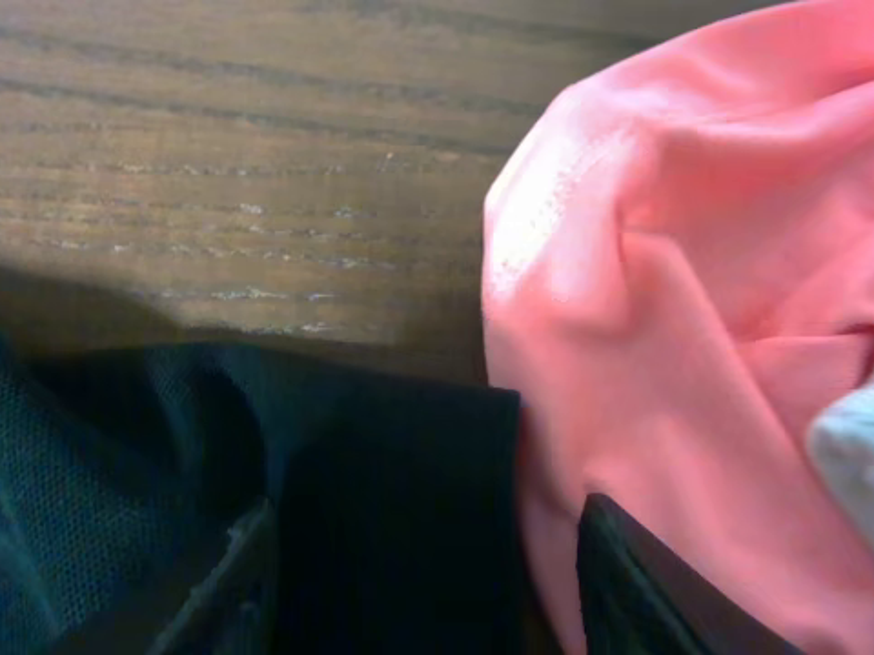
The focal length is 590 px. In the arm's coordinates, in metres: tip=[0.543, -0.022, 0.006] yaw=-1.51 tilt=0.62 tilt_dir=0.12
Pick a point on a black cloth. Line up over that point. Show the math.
Black cloth: pixel (53, 473)
Spot straight below the gripper: (428, 541)
Error right in the image ≈ -0.058 m
Error up in the image ≈ 0.010 m
Image right, in the arm's axes = (cos(yaw), sin(yaw)) = (cos(-1.51), sin(-1.51)) = (0.061, -0.998)
Image up, in the arm's axes = (-sin(yaw), cos(yaw)) = (0.998, 0.061)
Move = error right * image right + error up * image up = -0.058 * (0.061, -0.998) + 0.010 * (0.998, 0.061) = (0.006, 0.058) m
Goal = tip + move = (0.543, -0.022) + (0.006, 0.058) = (0.549, 0.036) m
Distance to move = sqrt(0.006^2 + 0.058^2) = 0.058 m
Lined up already (within 0.02 m)? 0.058 >= 0.02, so no
